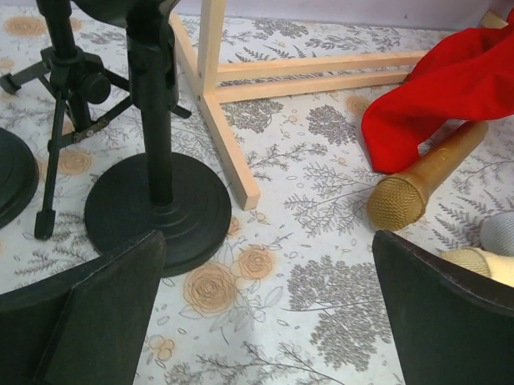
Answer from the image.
* **the gold microphone @ (397,201) camera depth (cm):** 30.1
* **the red cloth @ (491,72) offset from the fingertips along pointing direction (cm):** 25.5
* **the red cloth lateral position vs fingertips (cm):** 23.0 right
